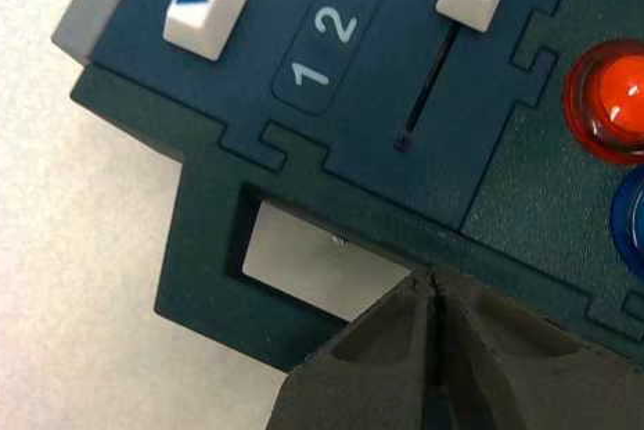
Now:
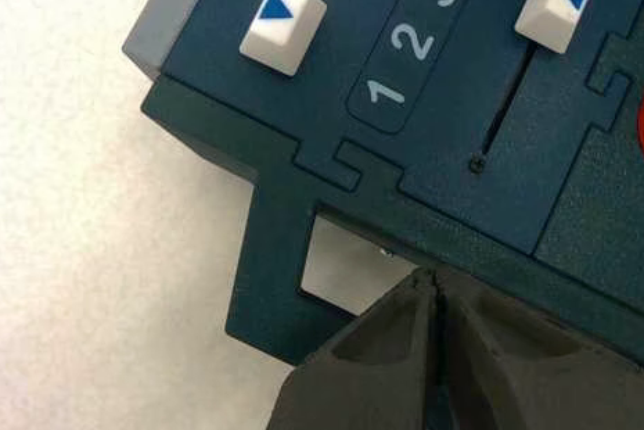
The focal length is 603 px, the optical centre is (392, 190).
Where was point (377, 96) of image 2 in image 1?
[301, 78]
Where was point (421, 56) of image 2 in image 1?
[345, 38]
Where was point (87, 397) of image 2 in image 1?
[52, 390]
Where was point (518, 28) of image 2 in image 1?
[439, 7]
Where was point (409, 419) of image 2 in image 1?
on the gripper
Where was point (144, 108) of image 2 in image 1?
[74, 96]
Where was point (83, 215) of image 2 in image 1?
[46, 212]
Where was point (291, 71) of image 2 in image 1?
[214, 55]
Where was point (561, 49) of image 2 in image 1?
[482, 27]
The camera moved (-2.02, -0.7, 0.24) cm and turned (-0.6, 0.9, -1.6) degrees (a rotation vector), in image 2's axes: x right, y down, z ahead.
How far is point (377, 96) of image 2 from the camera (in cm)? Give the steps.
Same point in image 1: (301, 78)
Lens distortion: small
Without the rotation = (301, 78) rotated by (0.6, -0.9, 1.6) degrees = (294, 69)
Parallax in x = 294 - 377 = -83 px
Pixels from centre = 294 - 392 = -98 px
Depth = (focal length * move right - pixels from centre * move ahead) / parallax = (603 * (-2.02) - (-98) * 0.24) / (-83) = (-1218.06 - (-23.52)) / (-83) = -1194.54 / (-83) = 14.4 cm
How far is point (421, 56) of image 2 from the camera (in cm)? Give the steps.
Same point in image 1: (345, 38)
Lens distortion: small
Without the rotation = (345, 38) rotated by (0.6, -0.9, 1.6) degrees = (340, 30)
Parallax in x = 340 - 421 = -81 px
Pixels from centre = 340 - 392 = -52 px
Depth = (focal length * move right - pixels from centre * move ahead) / parallax = (603 * (-2.02) - (-52) * 0.24) / (-81) = (-1218.06 - (-12.48)) / (-81) = -1205.58 / (-81) = 14.9 cm
